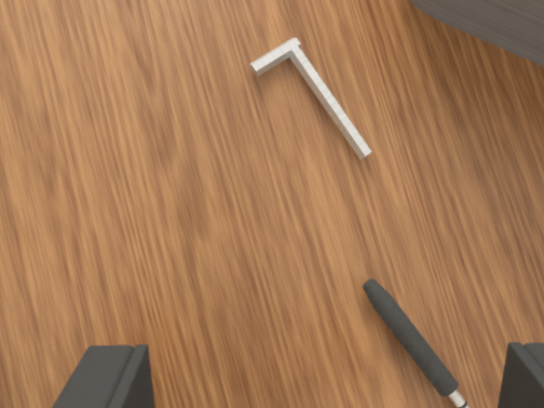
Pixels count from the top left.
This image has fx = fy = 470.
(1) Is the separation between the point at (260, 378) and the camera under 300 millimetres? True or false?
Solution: True.
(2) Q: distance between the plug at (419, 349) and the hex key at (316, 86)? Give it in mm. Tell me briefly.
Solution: Between the plug at (419, 349) and the hex key at (316, 86), the distance is 84 millimetres.
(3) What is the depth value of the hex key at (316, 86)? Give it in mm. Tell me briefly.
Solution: The hex key at (316, 86) sits 146 millimetres from the camera.
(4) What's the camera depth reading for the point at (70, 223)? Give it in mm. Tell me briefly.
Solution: The distance from the camera to the point at (70, 223) is 135 millimetres.
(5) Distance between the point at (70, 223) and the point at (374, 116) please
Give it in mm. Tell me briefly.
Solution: Going straight from the point at (70, 223) to the point at (374, 116) covers 98 millimetres.
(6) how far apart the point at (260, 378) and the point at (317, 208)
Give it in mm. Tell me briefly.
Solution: Going straight from the point at (260, 378) to the point at (317, 208) covers 52 millimetres.
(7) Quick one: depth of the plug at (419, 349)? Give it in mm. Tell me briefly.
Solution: The estimated depth of the plug at (419, 349) from the camera is 139 millimetres.
